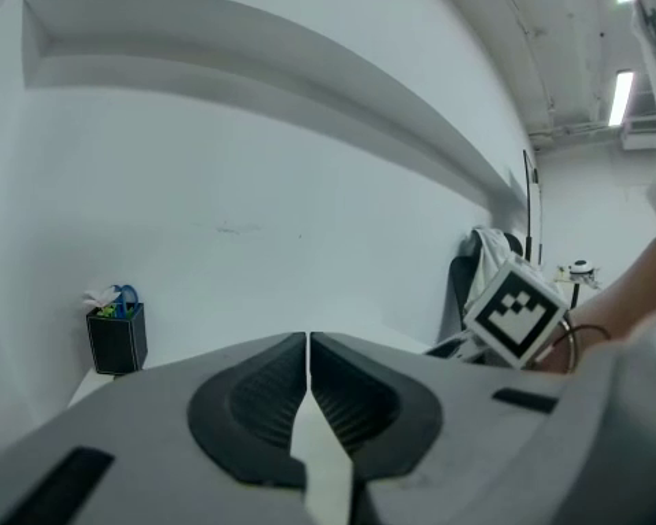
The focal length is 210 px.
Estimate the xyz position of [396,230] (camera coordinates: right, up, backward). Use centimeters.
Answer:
(24.5, 10.7, -72.0)

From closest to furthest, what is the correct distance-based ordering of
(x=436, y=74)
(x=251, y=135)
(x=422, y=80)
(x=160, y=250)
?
(x=160, y=250), (x=251, y=135), (x=422, y=80), (x=436, y=74)

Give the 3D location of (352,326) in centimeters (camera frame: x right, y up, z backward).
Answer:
(7.9, -20.5, -66.0)

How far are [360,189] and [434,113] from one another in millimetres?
382

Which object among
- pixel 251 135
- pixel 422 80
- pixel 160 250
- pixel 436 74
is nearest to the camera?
pixel 160 250

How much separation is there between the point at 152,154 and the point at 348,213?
20.22 inches

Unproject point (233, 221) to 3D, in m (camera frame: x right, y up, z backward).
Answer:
(-0.206, 0.086, -0.414)

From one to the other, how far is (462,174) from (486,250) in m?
0.443

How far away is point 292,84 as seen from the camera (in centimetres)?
42.7

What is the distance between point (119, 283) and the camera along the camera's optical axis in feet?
0.978

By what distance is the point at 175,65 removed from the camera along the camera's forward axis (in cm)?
26.1

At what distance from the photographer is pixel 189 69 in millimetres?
282

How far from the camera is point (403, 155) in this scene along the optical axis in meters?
0.703

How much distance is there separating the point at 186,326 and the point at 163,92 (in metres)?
0.526

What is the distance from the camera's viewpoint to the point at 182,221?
0.355 metres

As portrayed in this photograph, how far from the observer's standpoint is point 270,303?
0.491m

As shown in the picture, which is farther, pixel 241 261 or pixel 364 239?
pixel 364 239

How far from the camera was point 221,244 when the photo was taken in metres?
0.407

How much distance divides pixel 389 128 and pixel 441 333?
3.432 ft

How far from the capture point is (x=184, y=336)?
0.387m

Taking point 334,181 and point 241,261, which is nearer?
point 241,261

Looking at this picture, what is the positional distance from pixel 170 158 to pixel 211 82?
0.695 feet

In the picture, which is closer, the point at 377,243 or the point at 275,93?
the point at 275,93
